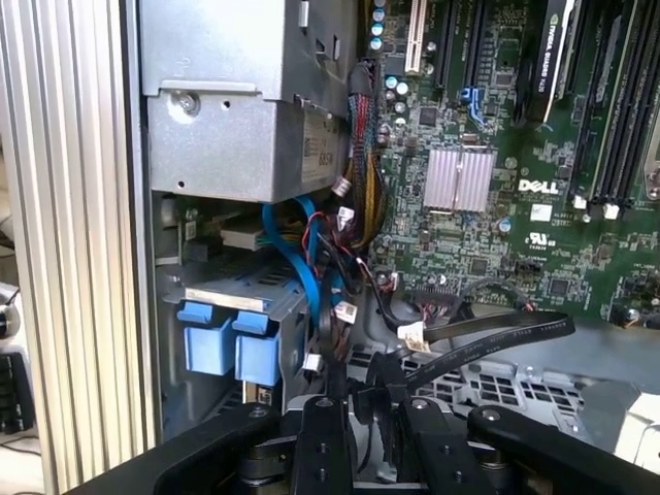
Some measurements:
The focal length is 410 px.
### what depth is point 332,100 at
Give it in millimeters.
242 millimetres.

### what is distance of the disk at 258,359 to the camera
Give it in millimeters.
211 millimetres.

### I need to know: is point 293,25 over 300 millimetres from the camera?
No.

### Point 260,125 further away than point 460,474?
Yes.

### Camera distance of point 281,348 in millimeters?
207 millimetres.

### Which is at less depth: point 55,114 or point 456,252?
Point 456,252.

